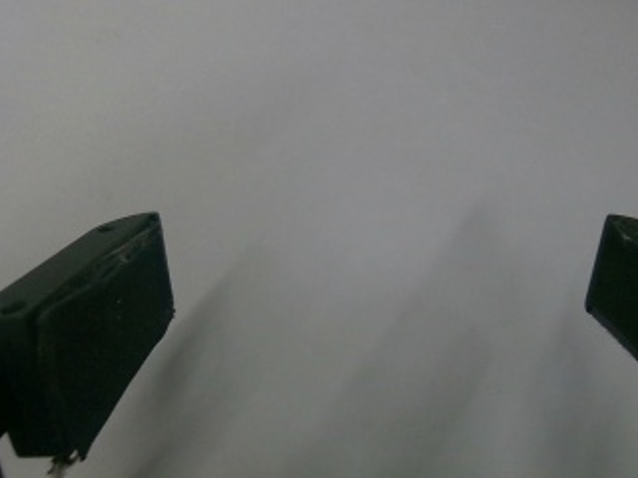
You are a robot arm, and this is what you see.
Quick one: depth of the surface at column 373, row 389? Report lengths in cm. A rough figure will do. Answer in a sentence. The camera depth at the surface at column 373, row 389 is 11 cm.
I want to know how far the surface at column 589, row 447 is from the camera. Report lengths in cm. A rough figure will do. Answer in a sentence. The surface at column 589, row 447 sits 11 cm from the camera.
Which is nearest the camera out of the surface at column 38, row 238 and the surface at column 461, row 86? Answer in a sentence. Between the surface at column 38, row 238 and the surface at column 461, row 86, the one more in the foreground is the surface at column 38, row 238.
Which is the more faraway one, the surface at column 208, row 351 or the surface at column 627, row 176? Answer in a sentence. Between the surface at column 208, row 351 and the surface at column 627, row 176, the one lying at greater depth is the surface at column 627, row 176.
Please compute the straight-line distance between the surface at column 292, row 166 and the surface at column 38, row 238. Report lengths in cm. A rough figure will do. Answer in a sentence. As the crow flies, the surface at column 292, row 166 to the surface at column 38, row 238 is 8 cm.
